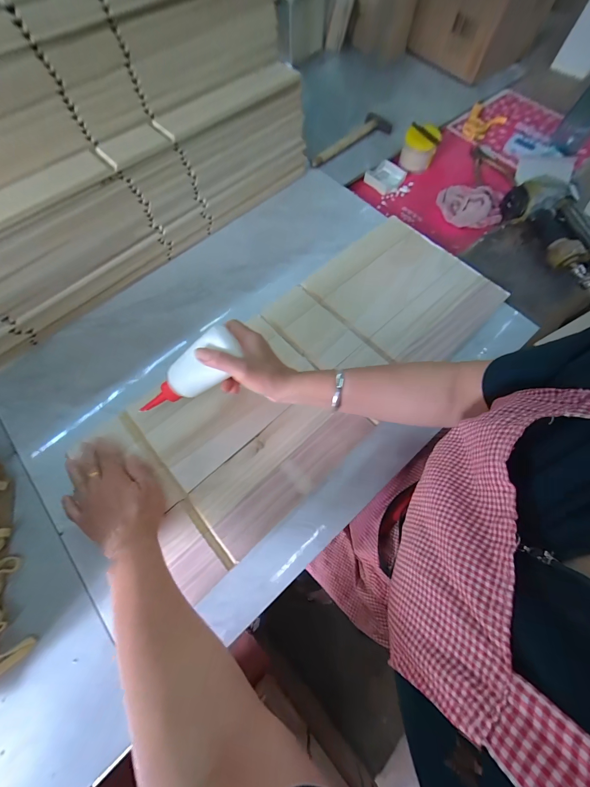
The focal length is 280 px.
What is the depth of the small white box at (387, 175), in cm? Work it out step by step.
Edges: (367, 170), (395, 191)
True size parallel to the image plane ≈ 8.4 cm
Size in the image = √((395 − 367)² + (191 − 170)²) = 35 px
Depth = focal length × true size / size in the image = 280 × 8.4 / 35 = 67.2 cm
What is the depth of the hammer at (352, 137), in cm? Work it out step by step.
Edges: (311, 161), (392, 124)
True size parallel to the image plane ≈ 21.5 cm
Size in the image = √((392 − 311)² + (161 − 124)²) = 89 px
Depth = focal length × true size / size in the image = 280 × 21.5 / 89 = 67.6 cm
